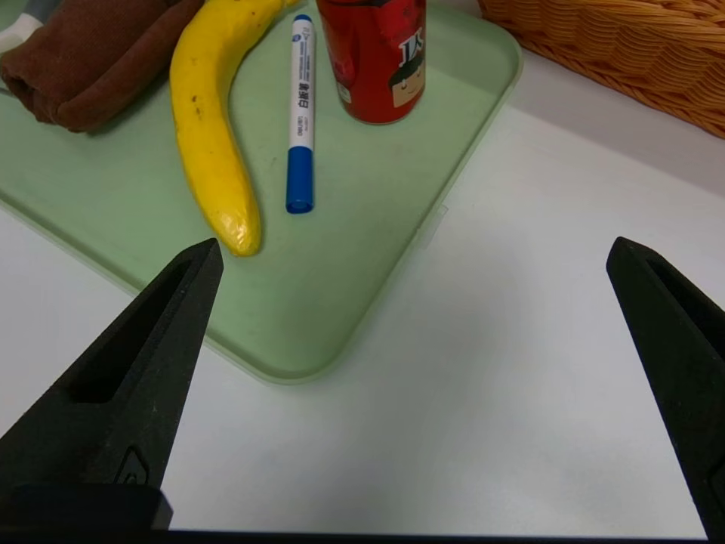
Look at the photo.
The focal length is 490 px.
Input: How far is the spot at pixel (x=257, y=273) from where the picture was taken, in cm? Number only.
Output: 28.6
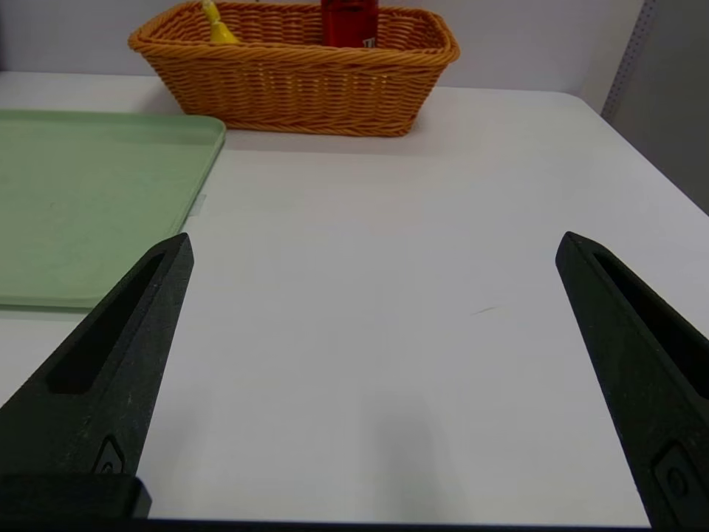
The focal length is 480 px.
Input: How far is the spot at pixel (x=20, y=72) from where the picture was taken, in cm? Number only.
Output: 58.9
